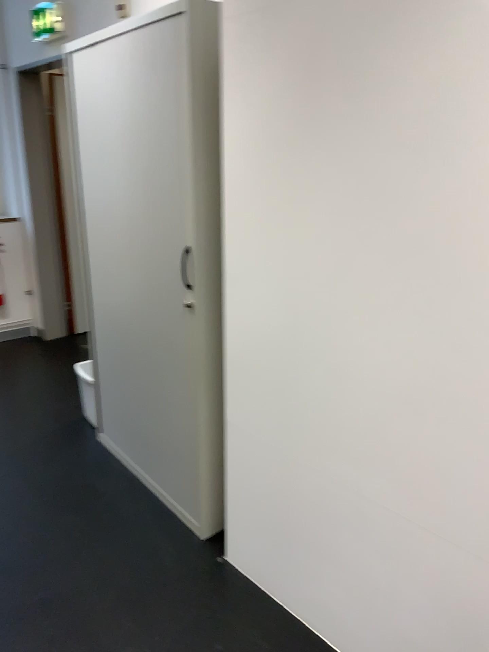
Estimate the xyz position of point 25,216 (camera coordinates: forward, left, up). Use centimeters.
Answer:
(412, 166, 78)

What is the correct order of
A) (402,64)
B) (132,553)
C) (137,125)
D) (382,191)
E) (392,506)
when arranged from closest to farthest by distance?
(402,64) < (382,191) < (392,506) < (137,125) < (132,553)

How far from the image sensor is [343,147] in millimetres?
1289

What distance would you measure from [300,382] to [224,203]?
579 mm

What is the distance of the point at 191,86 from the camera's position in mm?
1689

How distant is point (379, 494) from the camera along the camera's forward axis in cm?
141

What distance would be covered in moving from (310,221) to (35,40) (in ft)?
9.37

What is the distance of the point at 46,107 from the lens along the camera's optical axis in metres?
4.01

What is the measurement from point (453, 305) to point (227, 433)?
0.97 metres

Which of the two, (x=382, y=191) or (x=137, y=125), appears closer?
(x=382, y=191)

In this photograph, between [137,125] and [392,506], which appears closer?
[392,506]

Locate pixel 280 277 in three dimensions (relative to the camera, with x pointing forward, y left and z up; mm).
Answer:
(1533, -104, 117)

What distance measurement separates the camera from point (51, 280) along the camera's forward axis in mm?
4238

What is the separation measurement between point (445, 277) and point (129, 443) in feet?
5.82

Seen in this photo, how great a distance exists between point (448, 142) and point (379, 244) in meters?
0.27

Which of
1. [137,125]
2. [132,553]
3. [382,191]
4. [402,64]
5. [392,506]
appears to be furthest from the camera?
[132,553]

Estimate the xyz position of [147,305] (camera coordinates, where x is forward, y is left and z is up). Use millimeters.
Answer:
(2092, 370, 51)

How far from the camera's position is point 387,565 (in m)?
1.44

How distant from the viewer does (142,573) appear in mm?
1962

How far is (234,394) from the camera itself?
1.80 meters

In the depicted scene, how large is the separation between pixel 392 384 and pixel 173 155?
1.04 meters

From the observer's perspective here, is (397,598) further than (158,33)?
No

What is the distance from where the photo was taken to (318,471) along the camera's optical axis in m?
1.57
